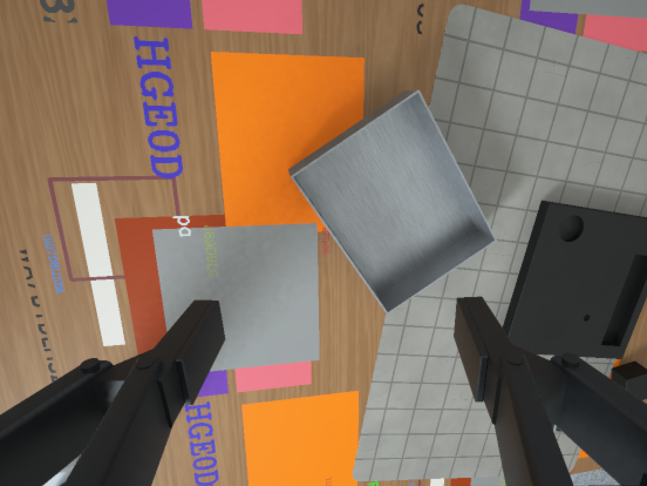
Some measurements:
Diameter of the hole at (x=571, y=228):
3.4 centimeters
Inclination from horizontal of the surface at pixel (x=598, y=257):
0°
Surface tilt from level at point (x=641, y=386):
0°
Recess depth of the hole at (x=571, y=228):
0.8 centimeters
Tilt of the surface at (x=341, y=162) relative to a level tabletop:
0°
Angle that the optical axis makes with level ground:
71°
